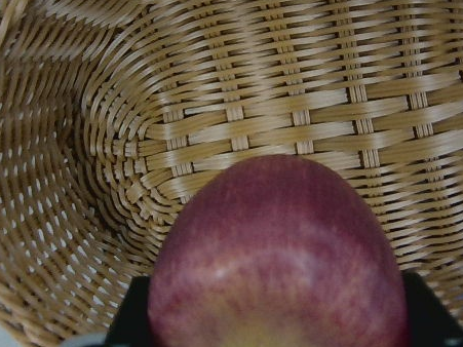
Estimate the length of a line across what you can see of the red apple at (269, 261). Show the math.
Physical span ≈ 6.4 cm
Opposite edges: (157, 261), (395, 261)
Apparent span = 395 - 157 = 238 px
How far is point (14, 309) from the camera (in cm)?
20.9
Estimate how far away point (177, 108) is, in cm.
24.8
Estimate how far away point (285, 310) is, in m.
0.12
